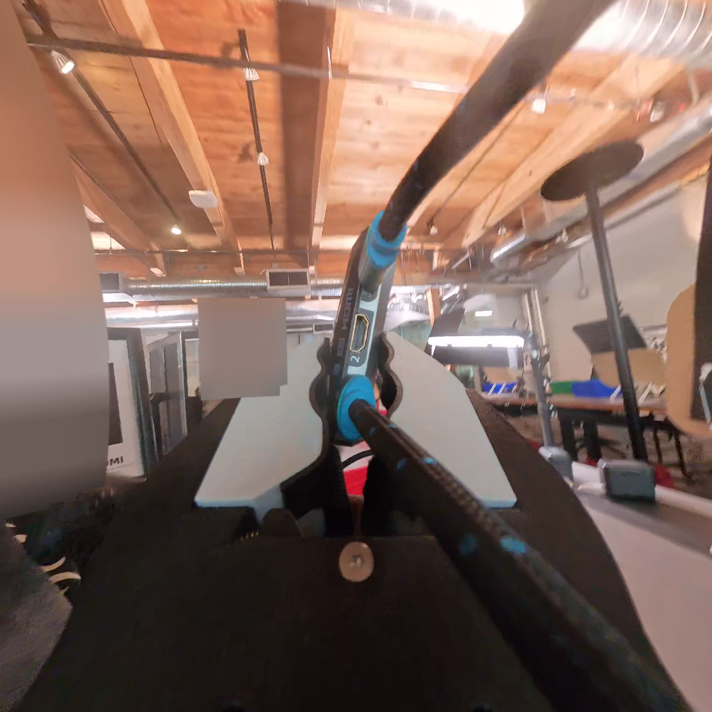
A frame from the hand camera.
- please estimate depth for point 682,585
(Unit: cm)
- I'd estimate 35 centimetres.
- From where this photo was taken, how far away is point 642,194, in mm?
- 3984 millimetres, roughly.
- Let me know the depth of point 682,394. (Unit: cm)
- About 46 centimetres.
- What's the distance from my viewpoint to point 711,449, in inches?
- Roughly 107 inches.
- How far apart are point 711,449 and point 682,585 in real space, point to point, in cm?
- Around 375 centimetres.
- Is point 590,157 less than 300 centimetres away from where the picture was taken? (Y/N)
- Y
